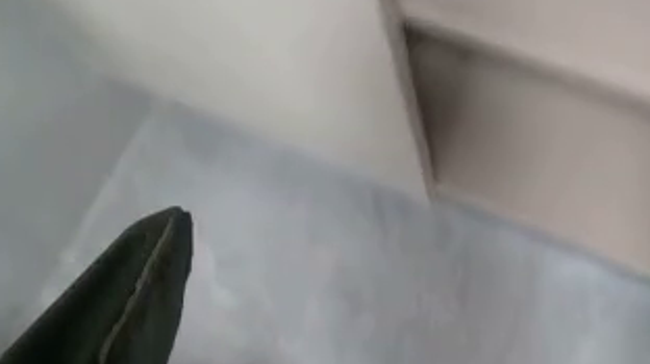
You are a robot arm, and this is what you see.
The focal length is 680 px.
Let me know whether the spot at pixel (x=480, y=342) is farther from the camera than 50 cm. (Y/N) Y
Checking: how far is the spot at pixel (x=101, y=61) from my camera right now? I'd estimate 84.9 cm.
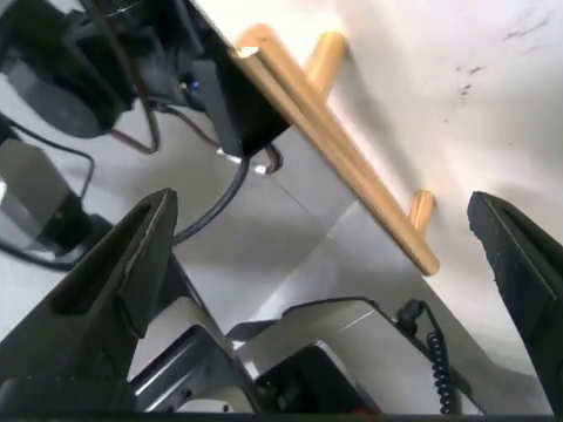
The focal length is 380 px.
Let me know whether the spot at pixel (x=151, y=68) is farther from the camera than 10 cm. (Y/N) Y
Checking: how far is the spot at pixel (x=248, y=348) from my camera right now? I'd estimate 68.8 cm.
